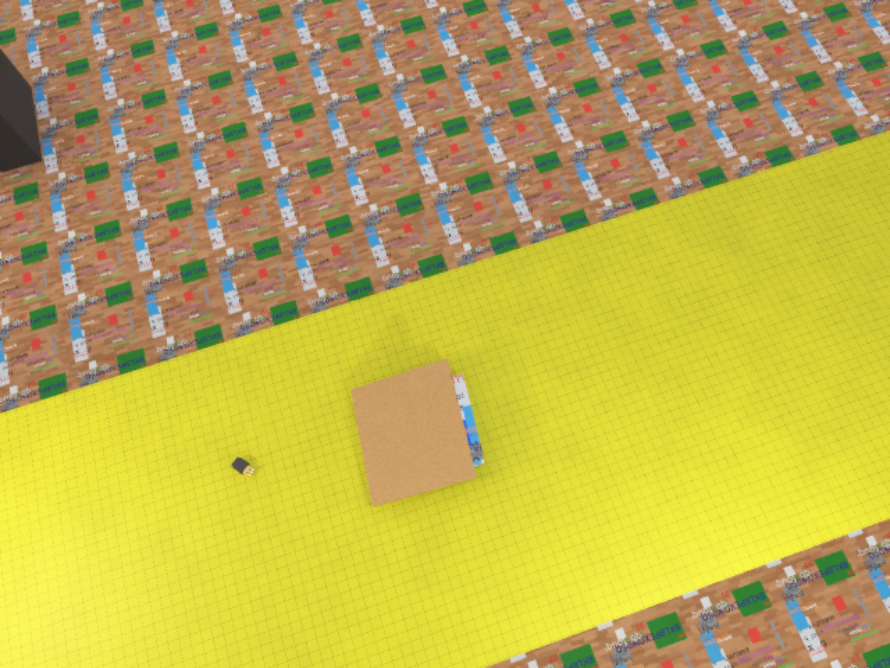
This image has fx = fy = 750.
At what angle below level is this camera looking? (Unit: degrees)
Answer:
about 68 deg
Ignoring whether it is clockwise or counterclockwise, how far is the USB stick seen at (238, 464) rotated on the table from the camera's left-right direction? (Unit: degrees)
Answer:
about 33 deg
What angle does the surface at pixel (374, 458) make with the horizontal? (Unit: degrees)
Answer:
about 15 deg
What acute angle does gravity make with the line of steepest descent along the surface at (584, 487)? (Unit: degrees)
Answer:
about 90 deg
